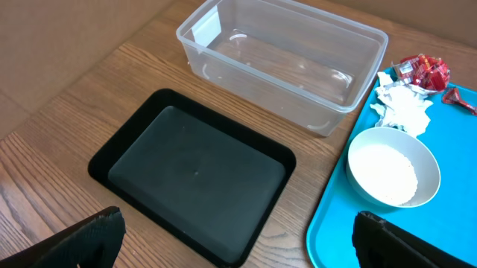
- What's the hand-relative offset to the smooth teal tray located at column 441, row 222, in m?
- Right by 0.286 metres, down by 0.188 metres, forward by 0.179 metres.
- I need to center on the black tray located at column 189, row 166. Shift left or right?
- Left.
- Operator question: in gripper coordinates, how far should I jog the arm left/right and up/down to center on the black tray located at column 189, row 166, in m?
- Left by 0.081 metres, down by 0.148 metres.
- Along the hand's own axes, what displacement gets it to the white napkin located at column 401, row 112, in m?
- Right by 0.264 metres, down by 0.068 metres, forward by 0.297 metres.
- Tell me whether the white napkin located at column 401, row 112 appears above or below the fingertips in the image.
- Above.
